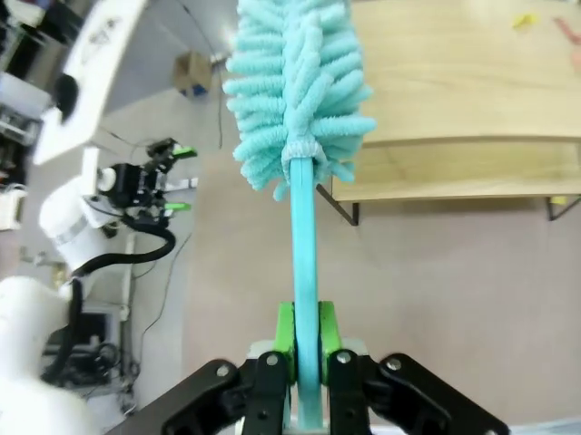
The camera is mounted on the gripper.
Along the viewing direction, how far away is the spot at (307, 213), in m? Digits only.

0.126

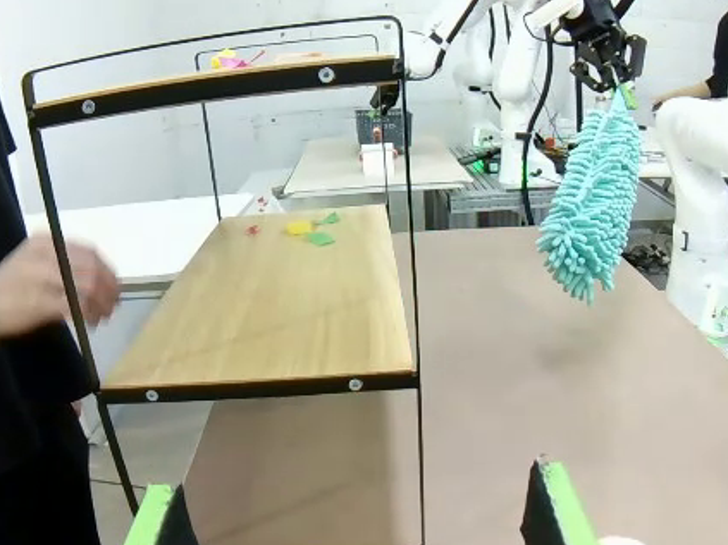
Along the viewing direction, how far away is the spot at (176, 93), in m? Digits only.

0.304

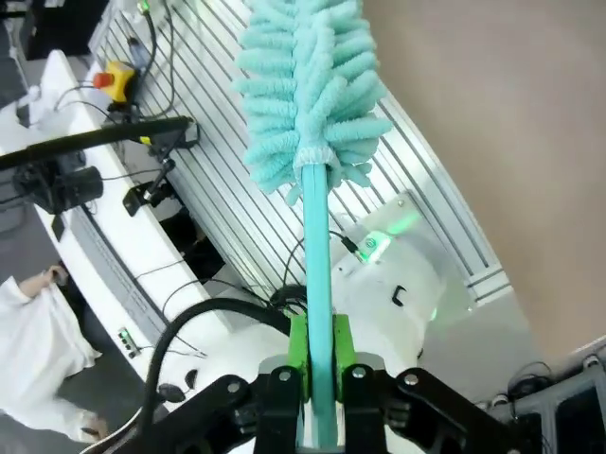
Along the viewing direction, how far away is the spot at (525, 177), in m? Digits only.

0.304

